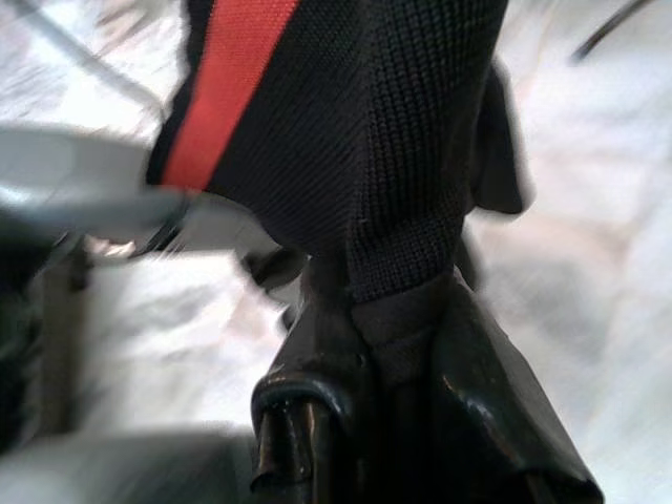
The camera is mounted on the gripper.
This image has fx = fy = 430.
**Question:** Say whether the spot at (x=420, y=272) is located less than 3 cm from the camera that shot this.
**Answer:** No.

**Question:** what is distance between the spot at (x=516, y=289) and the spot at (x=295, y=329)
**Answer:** 82.4 cm.

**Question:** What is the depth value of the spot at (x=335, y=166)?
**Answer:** 7.2 cm.

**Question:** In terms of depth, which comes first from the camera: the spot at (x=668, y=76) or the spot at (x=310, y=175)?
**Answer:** The spot at (x=310, y=175).

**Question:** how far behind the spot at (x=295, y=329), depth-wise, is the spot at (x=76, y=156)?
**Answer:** 19.5 cm.

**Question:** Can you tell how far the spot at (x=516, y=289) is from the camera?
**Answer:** 80.8 cm.

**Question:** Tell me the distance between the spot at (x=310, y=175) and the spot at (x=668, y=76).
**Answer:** 110.1 cm.

